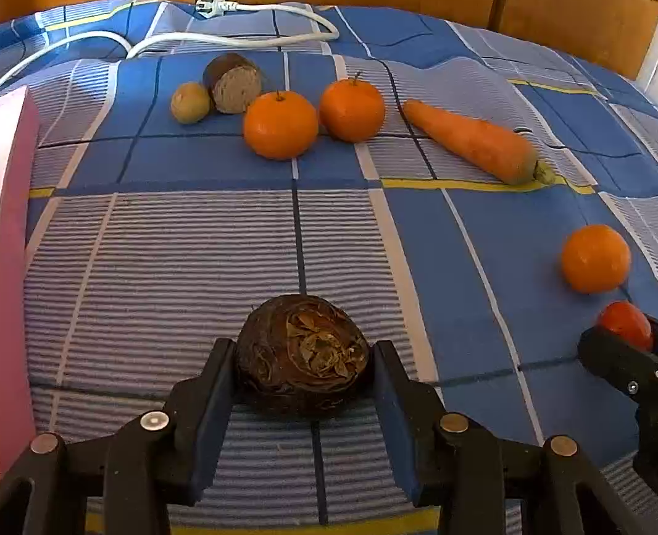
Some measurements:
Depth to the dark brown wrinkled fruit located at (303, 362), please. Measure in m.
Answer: About 0.105m from the camera.
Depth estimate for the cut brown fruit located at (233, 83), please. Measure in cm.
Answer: 20.7cm, roughly.
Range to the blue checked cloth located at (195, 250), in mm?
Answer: Looks like 153mm.
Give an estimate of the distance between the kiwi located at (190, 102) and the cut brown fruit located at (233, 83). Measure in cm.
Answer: They're about 2.9cm apart.
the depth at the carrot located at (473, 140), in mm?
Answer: It's roughly 201mm from the lens.
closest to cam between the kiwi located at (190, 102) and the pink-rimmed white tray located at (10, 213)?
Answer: The pink-rimmed white tray, it seems.
